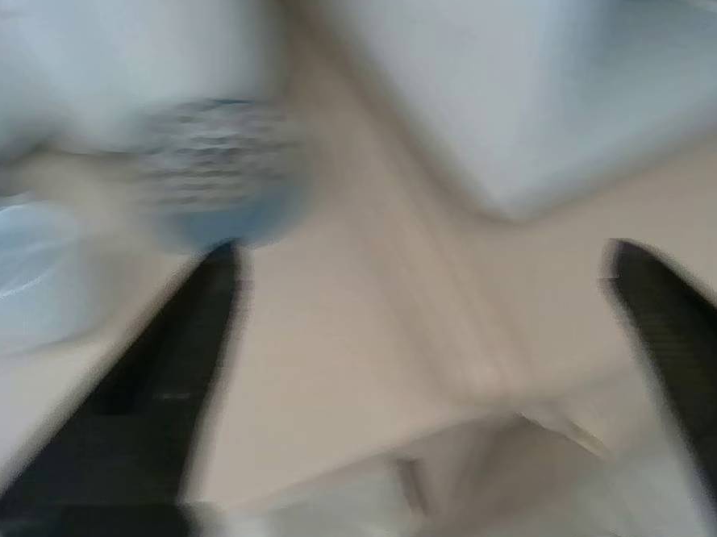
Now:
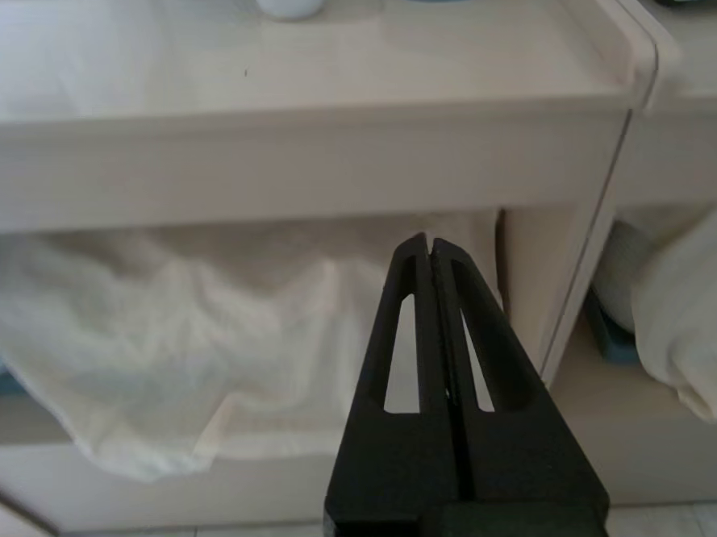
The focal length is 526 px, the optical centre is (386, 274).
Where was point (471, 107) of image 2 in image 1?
[305, 482]
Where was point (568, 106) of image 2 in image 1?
[407, 440]
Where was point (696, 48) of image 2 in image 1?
[520, 294]
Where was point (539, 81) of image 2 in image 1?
[369, 417]
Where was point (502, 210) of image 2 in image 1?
hidden
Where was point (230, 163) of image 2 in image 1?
out of view
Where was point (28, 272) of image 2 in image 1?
out of view
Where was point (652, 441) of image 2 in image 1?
[558, 471]
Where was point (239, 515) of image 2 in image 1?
out of view
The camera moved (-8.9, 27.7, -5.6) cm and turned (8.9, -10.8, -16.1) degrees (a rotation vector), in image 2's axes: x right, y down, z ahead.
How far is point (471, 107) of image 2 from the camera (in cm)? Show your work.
In image 1: (305, 482)
Lens distortion: small
With the camera's turn undone = (305, 482) rotated by (-8.9, 10.8, 16.1) degrees = (332, 557)
Parallax in y = 557 - 107 = 450 px
Pixels from centre = 557 - 274 = 283 px
Depth = (focal length * move down - pixels from centre * move ahead) / parallax = (526 * 27.7 - 283 * (-5.6)) / 450 = (14570.2 - (-1584.8)) / 450 = 16155 / 450 = 35.9 cm
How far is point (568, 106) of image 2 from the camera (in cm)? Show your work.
In image 1: (407, 440)
Lens distortion: small
With the camera's turn undone = (407, 440) rotated by (-8.9, 10.8, 16.1) degrees = (448, 552)
Parallax in y = 552 - 106 = 446 px
Pixels from centre = 552 - 274 = 278 px
Depth = (focal length * move down - pixels from centre * move ahead) / parallax = (526 * 27.7 - 278 * (-5.6)) / 446 = (14570.2 - (-1556.8)) / 446 = 16127 / 446 = 36.2 cm
